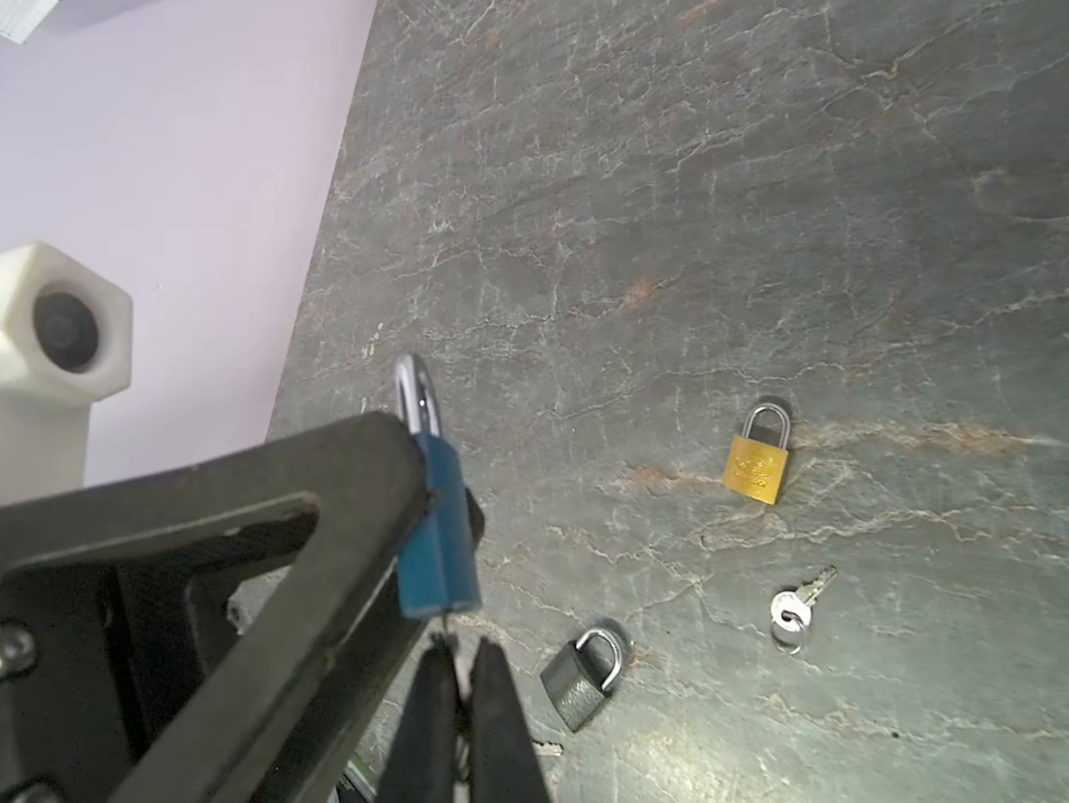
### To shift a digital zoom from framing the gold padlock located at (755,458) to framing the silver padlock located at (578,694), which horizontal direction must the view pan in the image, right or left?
left

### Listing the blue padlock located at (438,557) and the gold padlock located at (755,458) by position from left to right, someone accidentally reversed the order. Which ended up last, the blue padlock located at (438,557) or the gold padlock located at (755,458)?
the blue padlock

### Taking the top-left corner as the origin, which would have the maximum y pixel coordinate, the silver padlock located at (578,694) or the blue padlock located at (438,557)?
the silver padlock

